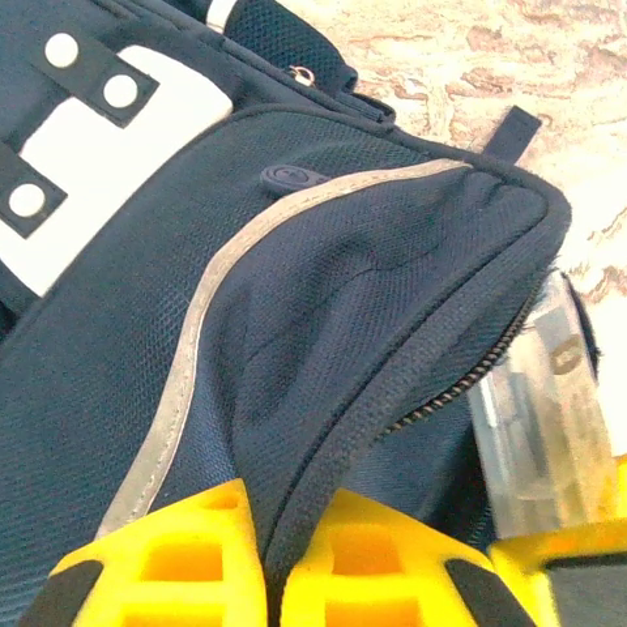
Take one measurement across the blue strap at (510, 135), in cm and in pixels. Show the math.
Actual size ≈ 2.5 cm
Edges: (498, 128), (527, 146)
Size in the image = √((527 - 498)² + (146 - 128)²) = 34 px
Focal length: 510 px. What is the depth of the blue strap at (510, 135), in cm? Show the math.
Depth = focal length × actual size / size in the image = 510 × 2.5 / 34 = 37.5 cm
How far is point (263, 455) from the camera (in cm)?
7.6
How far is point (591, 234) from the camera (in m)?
0.358
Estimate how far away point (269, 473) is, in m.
0.073
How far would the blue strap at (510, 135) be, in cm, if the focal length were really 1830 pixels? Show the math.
Depth = focal length × actual size / size in the image = 1830 × 2.5 / 34 = 134.6 cm
